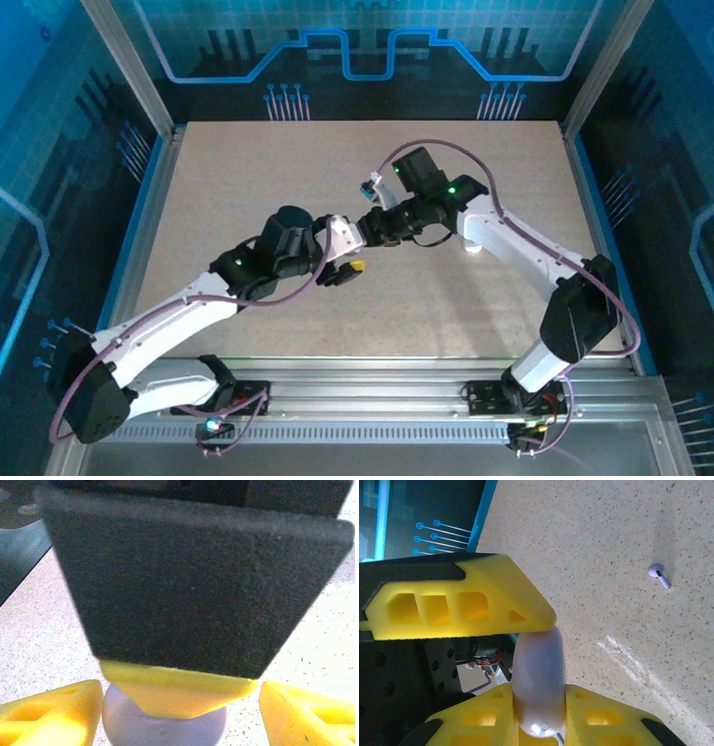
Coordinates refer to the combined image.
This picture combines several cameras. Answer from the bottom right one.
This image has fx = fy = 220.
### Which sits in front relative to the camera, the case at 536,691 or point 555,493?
The case at 536,691

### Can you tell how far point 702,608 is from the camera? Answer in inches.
8.7 inches

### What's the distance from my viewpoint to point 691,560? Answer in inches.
9.0 inches

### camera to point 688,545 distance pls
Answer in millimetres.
230 millimetres

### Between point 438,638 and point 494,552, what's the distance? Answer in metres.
0.429 metres

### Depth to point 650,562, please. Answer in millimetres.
259 millimetres

